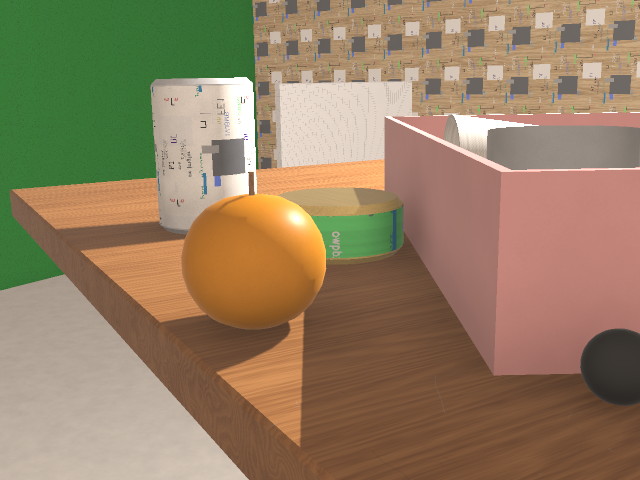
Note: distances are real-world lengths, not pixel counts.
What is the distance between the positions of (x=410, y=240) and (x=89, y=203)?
32.9cm

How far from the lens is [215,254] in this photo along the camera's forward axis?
0.953 feet

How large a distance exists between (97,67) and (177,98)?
385.8cm

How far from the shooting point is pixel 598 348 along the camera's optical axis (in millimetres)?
233

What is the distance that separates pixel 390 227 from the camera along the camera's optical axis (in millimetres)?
433

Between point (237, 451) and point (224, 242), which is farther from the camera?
point (224, 242)

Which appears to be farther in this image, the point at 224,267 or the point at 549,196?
the point at 224,267

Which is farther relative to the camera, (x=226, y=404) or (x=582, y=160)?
(x=582, y=160)

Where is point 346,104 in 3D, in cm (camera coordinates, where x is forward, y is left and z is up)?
(344.1, -12.7, 64.9)

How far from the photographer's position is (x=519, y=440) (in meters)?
0.216

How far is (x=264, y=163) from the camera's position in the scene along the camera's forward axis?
5229mm

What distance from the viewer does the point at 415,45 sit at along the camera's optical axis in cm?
434.2

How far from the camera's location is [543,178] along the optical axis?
24.9 centimetres

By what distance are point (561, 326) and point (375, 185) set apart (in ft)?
1.623

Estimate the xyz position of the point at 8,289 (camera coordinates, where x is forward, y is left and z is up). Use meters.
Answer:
(3.766, 1.632, -0.259)

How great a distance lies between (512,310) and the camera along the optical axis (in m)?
0.259

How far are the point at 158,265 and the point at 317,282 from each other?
0.517 feet

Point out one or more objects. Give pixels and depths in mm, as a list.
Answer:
- ball (613, 366): 227 mm
